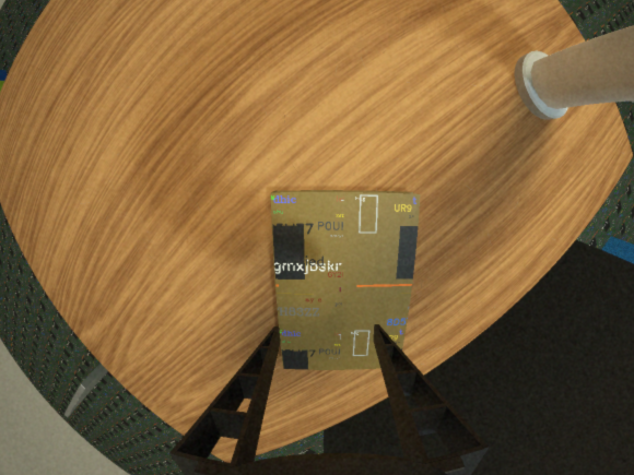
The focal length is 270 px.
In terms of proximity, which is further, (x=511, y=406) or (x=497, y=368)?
(x=497, y=368)

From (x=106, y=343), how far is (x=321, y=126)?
0.481m

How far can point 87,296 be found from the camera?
0.323 meters

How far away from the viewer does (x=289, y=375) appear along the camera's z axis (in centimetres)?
33.3

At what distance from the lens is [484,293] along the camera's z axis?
11.57 inches

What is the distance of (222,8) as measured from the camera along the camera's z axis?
0.723 ft

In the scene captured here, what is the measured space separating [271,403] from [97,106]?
493 millimetres

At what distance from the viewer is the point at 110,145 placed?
0.867ft

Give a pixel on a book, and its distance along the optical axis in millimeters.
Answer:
(341,273), 268 millimeters

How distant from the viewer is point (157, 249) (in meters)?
0.295

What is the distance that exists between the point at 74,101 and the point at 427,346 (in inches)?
24.08

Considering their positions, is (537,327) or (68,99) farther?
(537,327)

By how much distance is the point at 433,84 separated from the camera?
237 millimetres

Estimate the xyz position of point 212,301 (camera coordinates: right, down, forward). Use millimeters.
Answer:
(-128, 79, 309)

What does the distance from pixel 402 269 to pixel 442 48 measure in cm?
25.0

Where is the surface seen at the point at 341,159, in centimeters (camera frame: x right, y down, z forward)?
(2.4, -7.8, 26.3)

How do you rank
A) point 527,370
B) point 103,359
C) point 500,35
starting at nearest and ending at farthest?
1. point 500,35
2. point 103,359
3. point 527,370

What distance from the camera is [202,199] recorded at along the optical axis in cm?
27.8
